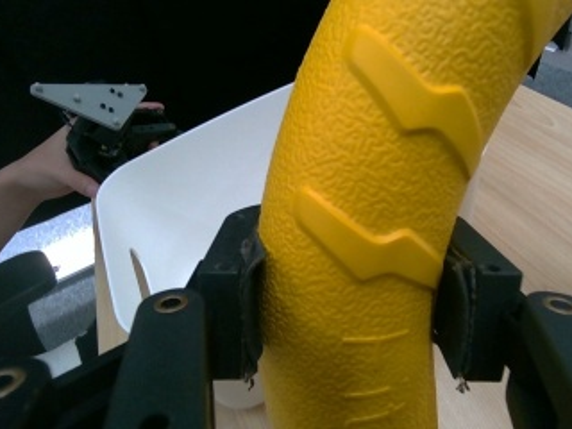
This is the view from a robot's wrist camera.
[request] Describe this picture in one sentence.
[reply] Black gripper jaws hold a thick, curved yellow object with a textured surface, with a white bin on a table behind it and a person's hand holding a black and grey device at the left.
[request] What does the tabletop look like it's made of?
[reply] Light wood or wood-effect laminate
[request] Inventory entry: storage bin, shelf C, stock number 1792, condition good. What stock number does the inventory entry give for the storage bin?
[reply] The entry gives the stock number as 1792.
[request] Figure out whether the white bin near <190, 188> or the surface at <161, 75> is nearer the camera.
[reply] the white bin near <190, 188>
[request] From this vantage point, how far off is the surface at <442, 270> (m)? A rough figure will do.
[reply] 0.08 m
[request] If I'm looking through this camera, how far away is the surface at <242, 192> (m)? A rough figure will do.
[reply] 0.39 m
[request] Find the distance between the surface at <149, 142> and the camera. Report lengths in m. A rough figure will do.
[reply] 0.42 m
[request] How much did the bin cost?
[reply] The photo doesn't show what the bin cost, so I can't tell.
